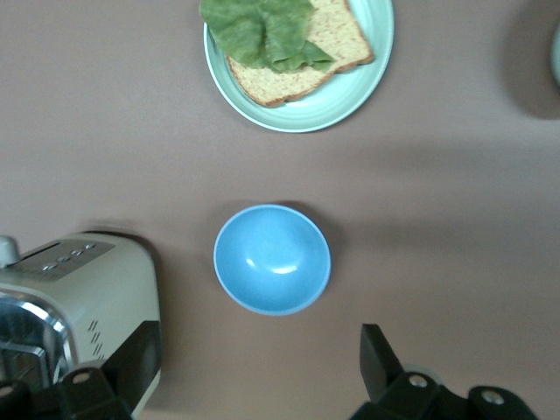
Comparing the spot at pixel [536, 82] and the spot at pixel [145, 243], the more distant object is the spot at pixel [145, 243].
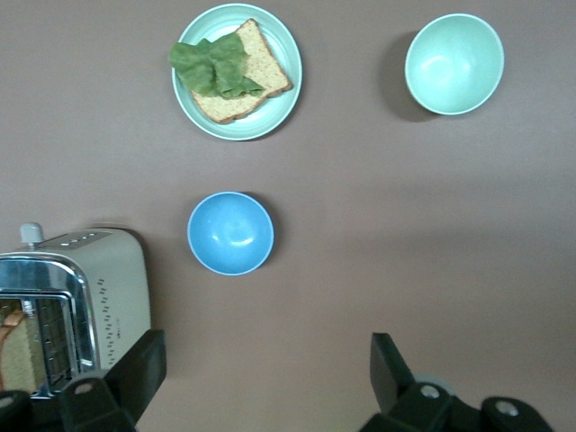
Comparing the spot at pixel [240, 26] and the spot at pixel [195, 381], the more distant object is the spot at pixel [195, 381].
